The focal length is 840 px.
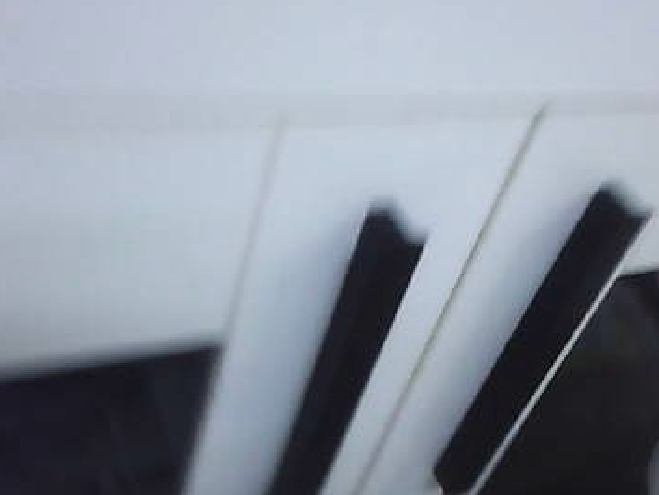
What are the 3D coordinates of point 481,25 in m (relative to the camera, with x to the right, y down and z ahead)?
(0.032, -0.047, 0.176)

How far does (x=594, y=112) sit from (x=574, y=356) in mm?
126

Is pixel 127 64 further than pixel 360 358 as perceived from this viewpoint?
No

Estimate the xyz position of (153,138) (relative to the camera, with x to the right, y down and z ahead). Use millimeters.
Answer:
(-33, -20, 162)

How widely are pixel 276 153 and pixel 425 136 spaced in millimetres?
36

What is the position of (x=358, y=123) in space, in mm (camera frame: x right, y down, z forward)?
(6, -26, 180)

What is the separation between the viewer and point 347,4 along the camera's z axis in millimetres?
159

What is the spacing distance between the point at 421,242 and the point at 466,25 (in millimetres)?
49

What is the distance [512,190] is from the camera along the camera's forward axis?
21.8cm

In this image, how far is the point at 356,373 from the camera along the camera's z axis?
221 millimetres

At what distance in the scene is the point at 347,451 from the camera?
0.280m

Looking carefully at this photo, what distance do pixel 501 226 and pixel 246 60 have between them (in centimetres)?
9.7

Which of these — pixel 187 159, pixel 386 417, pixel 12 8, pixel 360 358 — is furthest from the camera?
pixel 386 417

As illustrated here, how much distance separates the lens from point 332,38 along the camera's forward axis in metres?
0.163

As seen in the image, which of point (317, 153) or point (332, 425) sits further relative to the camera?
point (332, 425)

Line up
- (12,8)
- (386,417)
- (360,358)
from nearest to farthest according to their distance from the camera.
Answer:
(12,8), (360,358), (386,417)

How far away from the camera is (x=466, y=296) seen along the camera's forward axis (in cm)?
24.4

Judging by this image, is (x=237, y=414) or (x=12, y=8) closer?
(x=12, y=8)

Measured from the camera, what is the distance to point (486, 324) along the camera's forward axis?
25.9 cm

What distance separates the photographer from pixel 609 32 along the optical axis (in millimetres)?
193

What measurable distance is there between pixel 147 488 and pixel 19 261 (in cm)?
10.2

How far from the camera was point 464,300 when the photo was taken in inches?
9.66

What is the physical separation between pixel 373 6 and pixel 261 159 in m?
0.039
